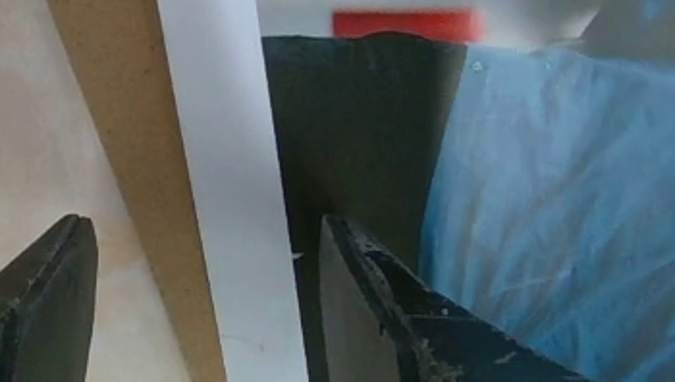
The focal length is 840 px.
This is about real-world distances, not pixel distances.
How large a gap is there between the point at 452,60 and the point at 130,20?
0.06 metres

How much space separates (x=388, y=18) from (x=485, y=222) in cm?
4.1

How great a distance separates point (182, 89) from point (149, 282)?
40 mm

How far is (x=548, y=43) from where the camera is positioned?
0.14 m

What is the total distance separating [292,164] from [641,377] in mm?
77

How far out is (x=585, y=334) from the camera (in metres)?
0.17

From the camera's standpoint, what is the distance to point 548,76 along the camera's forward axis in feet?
0.48

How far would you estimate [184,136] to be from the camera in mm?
149

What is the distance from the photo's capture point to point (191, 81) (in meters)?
0.14

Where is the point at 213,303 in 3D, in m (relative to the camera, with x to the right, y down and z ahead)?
(-0.025, 0.022, 0.162)

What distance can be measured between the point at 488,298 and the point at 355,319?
5.2cm

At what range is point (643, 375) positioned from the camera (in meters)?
0.17

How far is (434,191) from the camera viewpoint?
154 millimetres

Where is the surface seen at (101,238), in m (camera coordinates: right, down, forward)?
(-0.045, 0.009, 0.156)

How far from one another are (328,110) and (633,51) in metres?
0.05

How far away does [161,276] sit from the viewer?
159 millimetres

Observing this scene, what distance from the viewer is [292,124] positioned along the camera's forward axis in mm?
148

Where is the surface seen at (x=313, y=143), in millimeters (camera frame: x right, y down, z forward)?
(-5, -9, 150)
